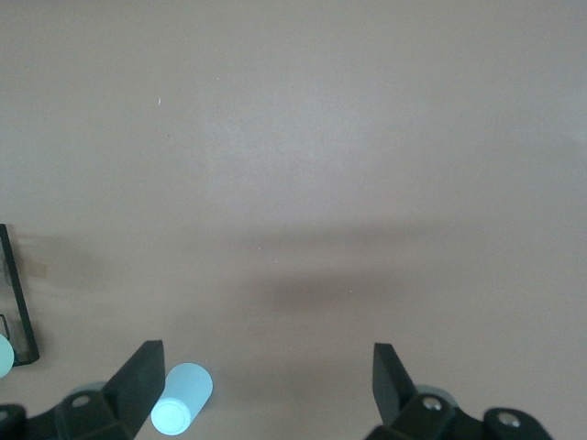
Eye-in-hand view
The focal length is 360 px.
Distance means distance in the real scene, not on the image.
[INFO] dist pixel 376,264 to pixel 551,339: 11.9 inches
[INFO] distance between pixel 151,395 and pixel 248,108: 17.6 inches
[INFO] pixel 248,108 observed depth: 20.3 inches
